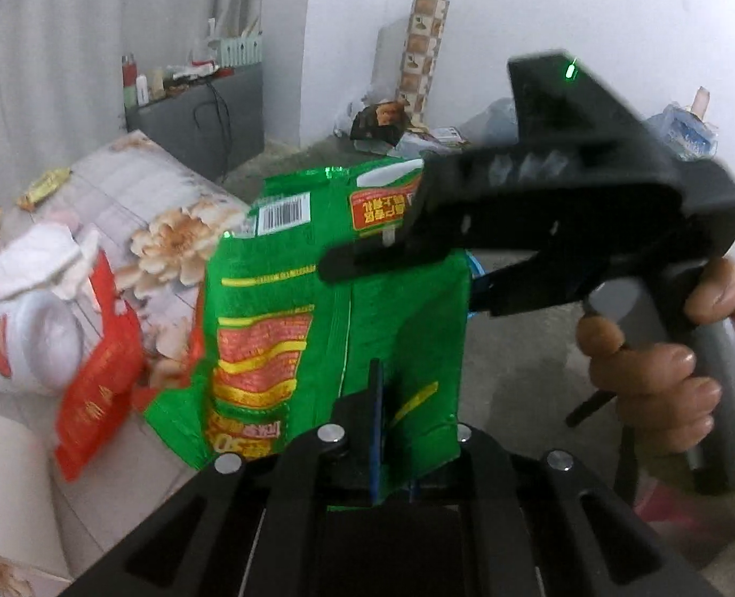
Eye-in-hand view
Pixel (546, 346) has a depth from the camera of 31.5 in.
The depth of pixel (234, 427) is 5.7 in.
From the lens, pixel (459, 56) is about 46.4 in away.
